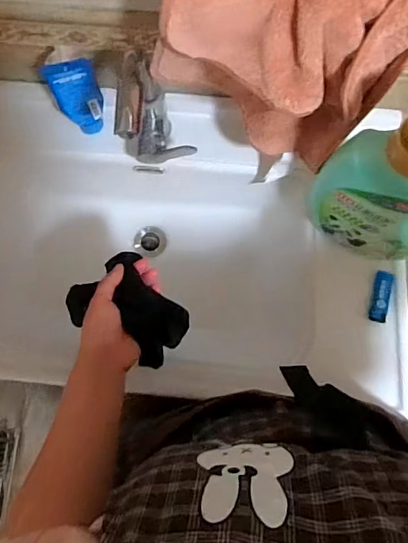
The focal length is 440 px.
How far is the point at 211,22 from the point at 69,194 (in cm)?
43.4

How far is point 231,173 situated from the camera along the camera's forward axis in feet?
2.535

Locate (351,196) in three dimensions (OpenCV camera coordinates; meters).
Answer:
(0.176, -0.095, 0.536)

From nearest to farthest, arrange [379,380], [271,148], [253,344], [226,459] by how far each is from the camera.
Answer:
[226,459], [271,148], [379,380], [253,344]

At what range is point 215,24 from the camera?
0.408 meters

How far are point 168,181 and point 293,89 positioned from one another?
1.270ft

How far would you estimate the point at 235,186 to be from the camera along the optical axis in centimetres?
78.1

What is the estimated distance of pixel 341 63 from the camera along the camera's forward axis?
43.0cm

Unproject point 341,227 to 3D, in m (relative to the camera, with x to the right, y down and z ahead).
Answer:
(0.191, -0.068, 0.632)

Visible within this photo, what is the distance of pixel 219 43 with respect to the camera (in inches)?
16.94

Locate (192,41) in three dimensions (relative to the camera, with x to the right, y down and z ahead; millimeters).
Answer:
(-12, -238, 426)

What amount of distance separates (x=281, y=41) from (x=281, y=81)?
39 millimetres

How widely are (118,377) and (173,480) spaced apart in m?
0.196

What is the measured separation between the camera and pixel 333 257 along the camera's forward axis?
68.6cm

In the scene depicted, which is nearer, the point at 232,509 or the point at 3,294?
the point at 232,509

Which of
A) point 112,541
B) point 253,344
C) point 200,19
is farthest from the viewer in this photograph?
point 253,344

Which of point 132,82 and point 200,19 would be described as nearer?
point 200,19

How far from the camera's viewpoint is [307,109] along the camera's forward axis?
453mm

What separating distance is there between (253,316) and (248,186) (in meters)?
0.227

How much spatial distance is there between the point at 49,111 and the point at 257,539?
2.238 ft

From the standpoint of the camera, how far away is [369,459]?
335 mm

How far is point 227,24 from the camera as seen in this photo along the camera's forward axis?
407 mm

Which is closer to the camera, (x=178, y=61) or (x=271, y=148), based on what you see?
(x=178, y=61)
